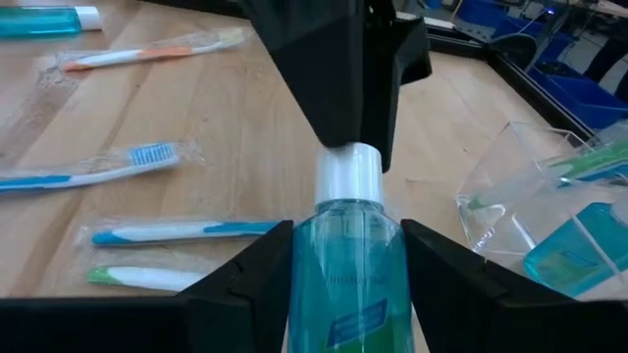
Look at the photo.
| which nearer the surface at <184, 67> vs the surface at <496, 228> | The surface at <496, 228>. |
| small mouthwash bottle position in the image | <348, 285> |
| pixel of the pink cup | Not found. |
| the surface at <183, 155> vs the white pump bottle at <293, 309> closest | Not visible. |
| extra depth of the surface at <50, 151> over the surface at <29, 214> | 1.4 inches. |
